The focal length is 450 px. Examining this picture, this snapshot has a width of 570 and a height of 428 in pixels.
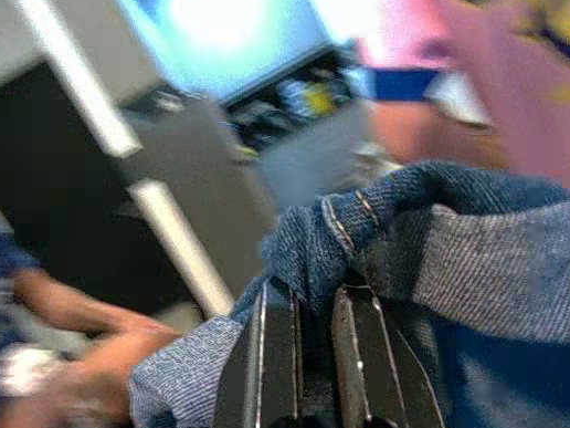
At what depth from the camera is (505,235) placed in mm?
86

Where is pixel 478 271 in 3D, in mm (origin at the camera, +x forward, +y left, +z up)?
(90, -39, -12)

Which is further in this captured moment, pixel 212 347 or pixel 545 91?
pixel 545 91

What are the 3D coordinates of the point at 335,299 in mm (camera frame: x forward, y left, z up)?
(92, -10, -17)

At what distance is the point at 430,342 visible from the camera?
0.104 meters

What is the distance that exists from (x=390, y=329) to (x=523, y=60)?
0.263 m

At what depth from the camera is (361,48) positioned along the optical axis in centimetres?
37.9

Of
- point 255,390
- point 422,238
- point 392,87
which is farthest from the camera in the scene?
point 392,87

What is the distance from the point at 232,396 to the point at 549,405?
7.1 centimetres

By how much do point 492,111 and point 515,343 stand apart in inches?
11.00

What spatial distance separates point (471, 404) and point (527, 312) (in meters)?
0.028

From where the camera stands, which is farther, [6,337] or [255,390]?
[6,337]

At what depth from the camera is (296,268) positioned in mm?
94

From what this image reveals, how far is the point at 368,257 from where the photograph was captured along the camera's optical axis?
0.322ft

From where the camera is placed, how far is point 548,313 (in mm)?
86

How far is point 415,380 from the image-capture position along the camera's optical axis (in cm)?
7.3

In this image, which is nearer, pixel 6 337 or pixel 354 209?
pixel 354 209

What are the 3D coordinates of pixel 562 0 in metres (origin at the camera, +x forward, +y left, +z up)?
(0.244, -0.150, 0.115)

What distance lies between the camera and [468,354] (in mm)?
101

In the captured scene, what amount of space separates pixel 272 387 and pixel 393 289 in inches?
1.69

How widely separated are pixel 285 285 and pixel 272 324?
0.013m

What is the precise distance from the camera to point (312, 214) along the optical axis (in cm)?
9.6

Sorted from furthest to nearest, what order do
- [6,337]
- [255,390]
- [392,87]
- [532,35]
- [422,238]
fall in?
[6,337] → [392,87] → [532,35] → [422,238] → [255,390]
